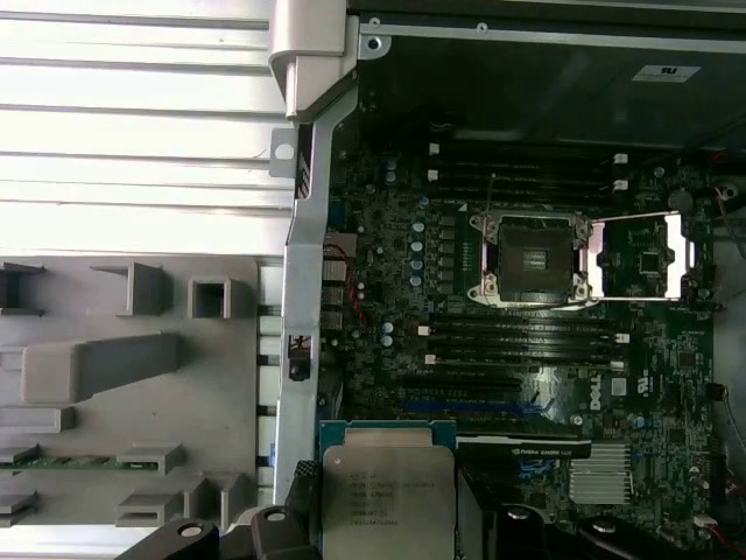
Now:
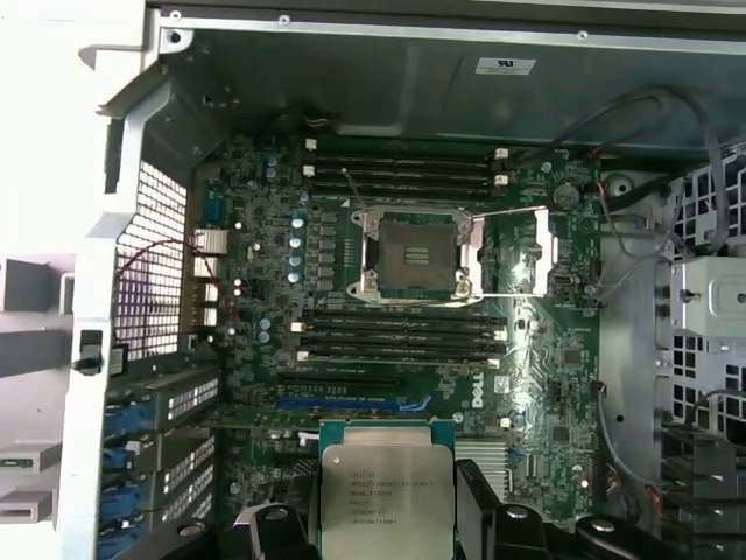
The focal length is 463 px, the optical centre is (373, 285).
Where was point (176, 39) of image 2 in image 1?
[374, 45]
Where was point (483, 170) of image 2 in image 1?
[600, 175]
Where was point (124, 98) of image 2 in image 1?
[318, 104]
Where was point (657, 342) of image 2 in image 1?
out of view
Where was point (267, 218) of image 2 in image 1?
[385, 222]
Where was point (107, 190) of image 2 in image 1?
[297, 195]
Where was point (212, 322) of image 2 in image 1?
[338, 326]
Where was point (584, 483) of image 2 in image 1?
[705, 485]
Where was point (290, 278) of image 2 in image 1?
[412, 281]
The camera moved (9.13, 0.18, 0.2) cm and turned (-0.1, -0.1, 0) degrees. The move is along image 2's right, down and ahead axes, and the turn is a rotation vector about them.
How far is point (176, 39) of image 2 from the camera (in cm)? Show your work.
In image 1: (374, 45)
Lens distortion: small
With the camera's turn undone = (374, 45) rotated by (0.1, 0.1, 0) degrees = (375, 44)
Shift in x = 375 - 176 = 199 px
Pixels from centre = 375 - 373 = 2 px
Depth = (focal length · move right - pixels from centre · move ahead) / shift = (463 · 9.13 - 2 · 0.2) / 199 = (4227.19 - 0.4) / 199 = 4226.79 / 199 = 21.2 cm
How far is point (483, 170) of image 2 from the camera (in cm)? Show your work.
In image 1: (600, 175)
Lens distortion: small
With the camera's turn undone = (600, 175) rotated by (0.1, 0.1, 0) degrees = (601, 174)
Shift in x = 601 - 483 = 118 px
Pixels from centre = 601 - 373 = 228 px
Depth = (focal length · move right - pixels from centre · move ahead) / shift = (463 · 9.13 - 228 · 0.2) / 118 = (4227.19 - 45.6) / 118 = 4181.59 / 118 = 35.4 cm
